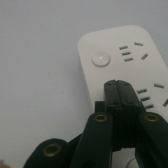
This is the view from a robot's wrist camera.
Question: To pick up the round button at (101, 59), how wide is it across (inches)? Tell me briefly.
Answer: 0.6 inches wide.

